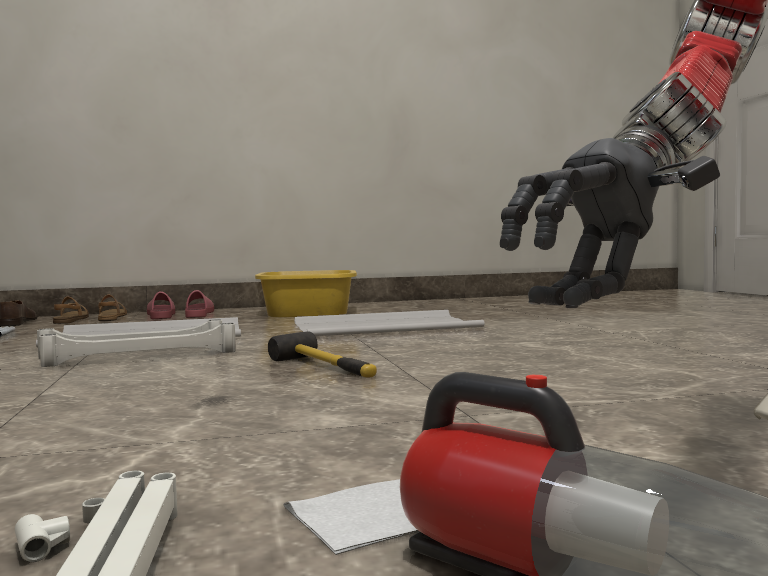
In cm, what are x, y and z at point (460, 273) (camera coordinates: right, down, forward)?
(33.9, -6.4, 291.0)

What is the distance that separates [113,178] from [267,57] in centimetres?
77.6

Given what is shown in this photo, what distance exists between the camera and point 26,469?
0.77m

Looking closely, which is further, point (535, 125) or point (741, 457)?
point (535, 125)

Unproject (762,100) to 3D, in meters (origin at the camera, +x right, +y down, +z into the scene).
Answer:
(1.530, -0.758, 2.656)

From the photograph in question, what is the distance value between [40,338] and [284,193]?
140.5cm

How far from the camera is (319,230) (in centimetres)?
274.8

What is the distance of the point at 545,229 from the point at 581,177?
5.7 cm

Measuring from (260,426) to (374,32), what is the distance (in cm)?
221.7

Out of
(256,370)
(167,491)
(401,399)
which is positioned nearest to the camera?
(167,491)

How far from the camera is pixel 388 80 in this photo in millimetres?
2777

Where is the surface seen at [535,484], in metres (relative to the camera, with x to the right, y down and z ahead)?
(0.107, 0.139, 0.464)

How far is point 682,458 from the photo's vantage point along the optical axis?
2.510 ft

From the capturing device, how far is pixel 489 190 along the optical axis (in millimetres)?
2918

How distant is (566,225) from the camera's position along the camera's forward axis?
9.907 feet

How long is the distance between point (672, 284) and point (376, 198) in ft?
4.96

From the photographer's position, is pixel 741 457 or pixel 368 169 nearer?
pixel 741 457

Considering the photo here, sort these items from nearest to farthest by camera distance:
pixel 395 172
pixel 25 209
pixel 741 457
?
pixel 741 457 < pixel 25 209 < pixel 395 172

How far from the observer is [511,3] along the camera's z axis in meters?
2.89

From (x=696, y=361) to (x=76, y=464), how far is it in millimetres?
1157

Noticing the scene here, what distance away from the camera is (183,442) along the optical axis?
2.846 ft

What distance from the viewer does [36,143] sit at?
2.47 meters

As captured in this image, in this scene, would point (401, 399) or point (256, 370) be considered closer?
point (401, 399)
